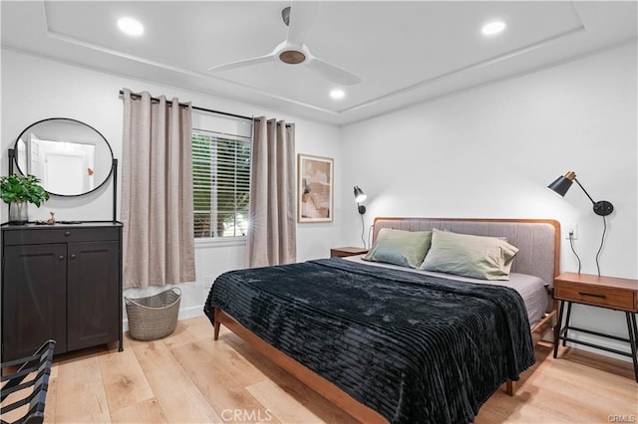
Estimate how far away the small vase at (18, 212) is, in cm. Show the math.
Opposite edges: (18, 201), (18, 223)
Real span ≈ 17.6 cm
Span in pixels = 223 - 201 = 22 px
Focal length ≈ 330 px
Depth = focal length * real span / span in pixels = 330 * 17.6 / 22 = 264.0 cm
